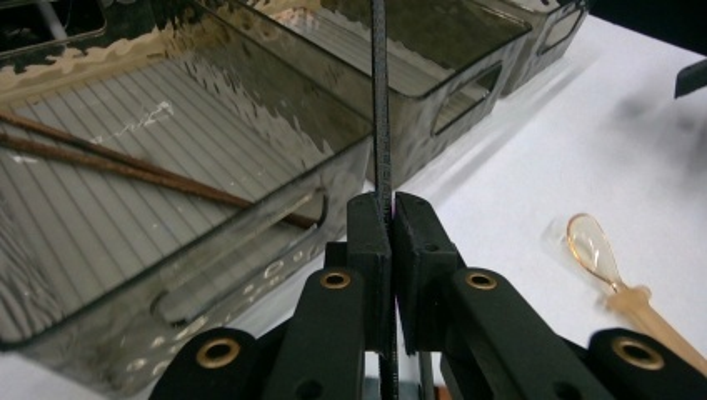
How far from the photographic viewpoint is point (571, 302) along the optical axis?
0.210 meters

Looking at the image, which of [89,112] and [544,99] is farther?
[544,99]

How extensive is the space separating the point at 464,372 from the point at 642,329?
197mm

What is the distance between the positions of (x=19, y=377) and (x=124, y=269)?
58 millimetres

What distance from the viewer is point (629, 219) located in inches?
10.15

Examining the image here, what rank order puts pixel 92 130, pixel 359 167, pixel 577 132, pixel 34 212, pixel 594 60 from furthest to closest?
1. pixel 594 60
2. pixel 577 132
3. pixel 92 130
4. pixel 34 212
5. pixel 359 167

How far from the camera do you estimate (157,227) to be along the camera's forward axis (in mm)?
211

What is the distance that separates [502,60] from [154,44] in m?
0.289

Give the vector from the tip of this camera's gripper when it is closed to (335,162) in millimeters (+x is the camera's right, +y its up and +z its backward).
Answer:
(-17, 24, -45)

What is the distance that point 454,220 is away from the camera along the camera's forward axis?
23.9 centimetres

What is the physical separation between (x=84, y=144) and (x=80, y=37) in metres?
0.103

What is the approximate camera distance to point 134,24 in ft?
0.968

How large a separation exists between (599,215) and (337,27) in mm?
307

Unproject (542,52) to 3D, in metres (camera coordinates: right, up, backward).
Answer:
(0.176, 0.138, -0.335)

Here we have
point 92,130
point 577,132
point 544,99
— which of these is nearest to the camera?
point 92,130

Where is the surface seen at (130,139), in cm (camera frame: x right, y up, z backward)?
(-15.6, 4.3, -25.3)

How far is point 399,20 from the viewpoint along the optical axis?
0.347m

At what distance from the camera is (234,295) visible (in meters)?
0.166

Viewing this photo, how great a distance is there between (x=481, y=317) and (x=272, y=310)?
148 millimetres

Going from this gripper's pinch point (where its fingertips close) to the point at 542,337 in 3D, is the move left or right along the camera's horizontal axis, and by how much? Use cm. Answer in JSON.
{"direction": "right", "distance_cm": 2.0}

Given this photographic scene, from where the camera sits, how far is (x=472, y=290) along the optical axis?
68 mm

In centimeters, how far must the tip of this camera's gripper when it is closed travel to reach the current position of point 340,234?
10.6

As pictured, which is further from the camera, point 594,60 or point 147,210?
point 594,60

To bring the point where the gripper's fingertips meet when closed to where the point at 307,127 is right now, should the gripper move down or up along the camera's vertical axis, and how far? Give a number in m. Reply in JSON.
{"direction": "up", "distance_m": 0.051}

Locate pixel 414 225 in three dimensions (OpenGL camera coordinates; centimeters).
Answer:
(1.5, -0.6, -8.8)

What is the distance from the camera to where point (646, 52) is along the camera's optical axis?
434mm

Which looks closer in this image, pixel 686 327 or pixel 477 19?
pixel 686 327
